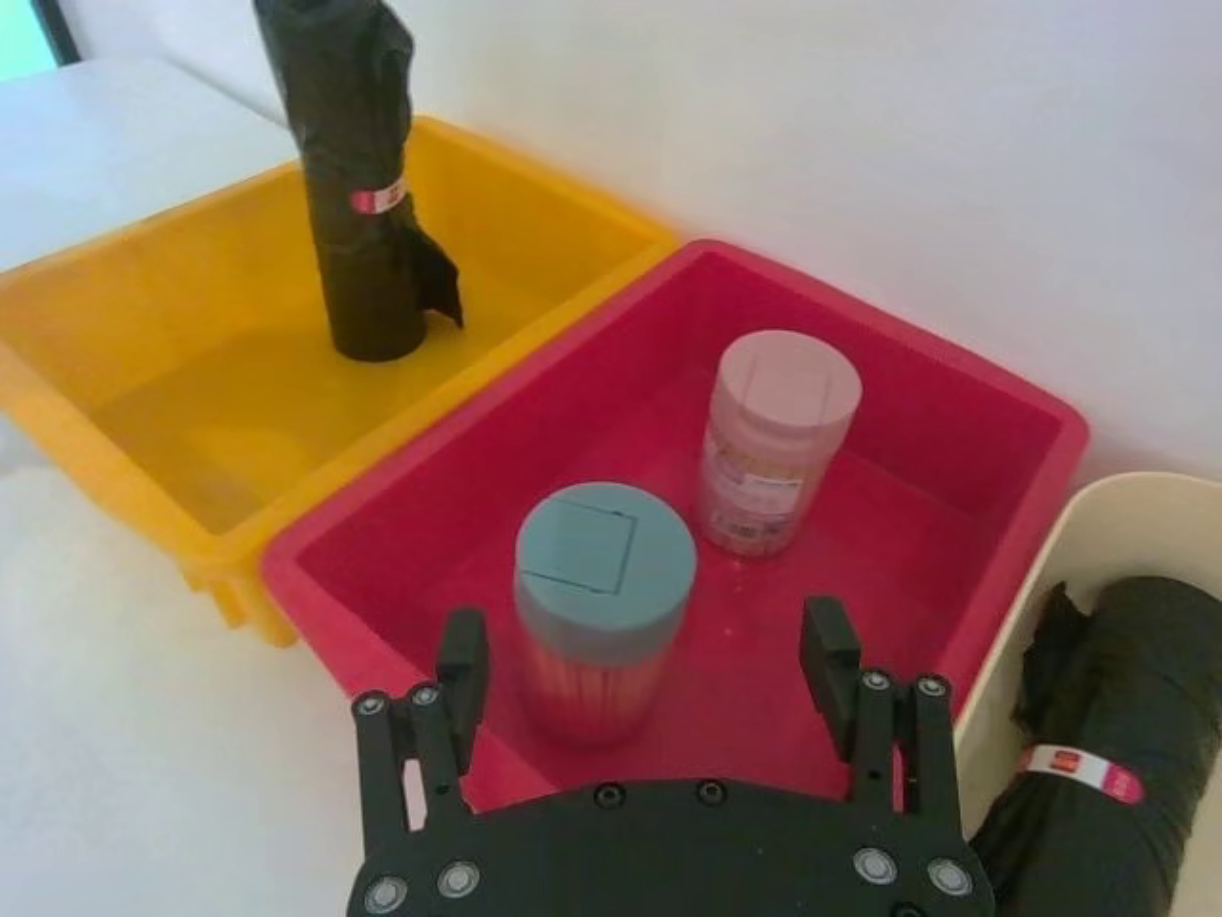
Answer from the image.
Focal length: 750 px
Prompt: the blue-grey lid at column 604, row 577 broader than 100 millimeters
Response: no

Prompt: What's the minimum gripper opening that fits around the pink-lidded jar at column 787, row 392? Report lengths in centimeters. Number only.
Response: 4

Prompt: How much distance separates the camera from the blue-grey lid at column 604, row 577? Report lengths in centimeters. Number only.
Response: 20

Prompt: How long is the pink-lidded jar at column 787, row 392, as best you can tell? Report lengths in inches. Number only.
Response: 3

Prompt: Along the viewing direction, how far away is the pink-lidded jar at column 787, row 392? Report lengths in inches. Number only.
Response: 10

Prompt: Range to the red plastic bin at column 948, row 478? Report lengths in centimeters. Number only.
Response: 32

